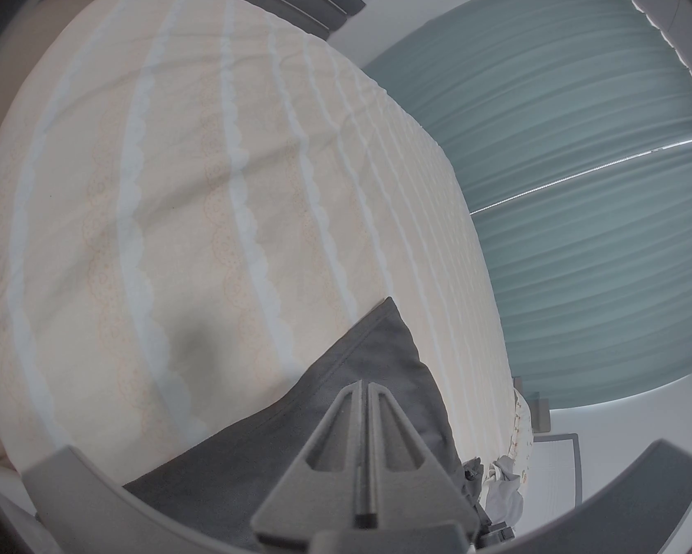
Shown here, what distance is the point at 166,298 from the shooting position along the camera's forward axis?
0.333 ft

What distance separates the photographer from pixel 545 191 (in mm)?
929

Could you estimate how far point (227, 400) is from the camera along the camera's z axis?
11.0 cm

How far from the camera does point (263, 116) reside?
176mm

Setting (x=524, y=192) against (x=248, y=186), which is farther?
(x=524, y=192)

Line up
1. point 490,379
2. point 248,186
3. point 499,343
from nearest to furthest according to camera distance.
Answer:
1. point 248,186
2. point 490,379
3. point 499,343

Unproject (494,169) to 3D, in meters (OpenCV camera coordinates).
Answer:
(0.948, -0.705, 1.096)

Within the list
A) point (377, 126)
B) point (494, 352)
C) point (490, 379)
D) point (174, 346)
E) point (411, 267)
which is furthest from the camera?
point (494, 352)

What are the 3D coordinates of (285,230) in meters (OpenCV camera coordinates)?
(-0.050, -0.038, 0.171)

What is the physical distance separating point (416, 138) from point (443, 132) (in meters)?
0.939

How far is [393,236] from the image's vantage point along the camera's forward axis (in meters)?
0.301

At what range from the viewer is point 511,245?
115.4cm

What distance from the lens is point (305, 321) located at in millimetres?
164

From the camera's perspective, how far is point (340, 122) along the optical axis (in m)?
0.279

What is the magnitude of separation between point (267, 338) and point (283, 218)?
0.316 ft

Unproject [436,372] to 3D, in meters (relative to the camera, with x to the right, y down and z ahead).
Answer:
(0.141, 0.152, 0.300)

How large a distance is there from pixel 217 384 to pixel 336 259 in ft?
0.471

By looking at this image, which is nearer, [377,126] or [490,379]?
[377,126]

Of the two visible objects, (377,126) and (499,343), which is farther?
(499,343)

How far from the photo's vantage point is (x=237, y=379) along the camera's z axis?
0.388 feet

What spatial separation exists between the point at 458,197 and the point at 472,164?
491 mm

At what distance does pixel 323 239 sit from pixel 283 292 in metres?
0.068

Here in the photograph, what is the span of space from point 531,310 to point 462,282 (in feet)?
3.821
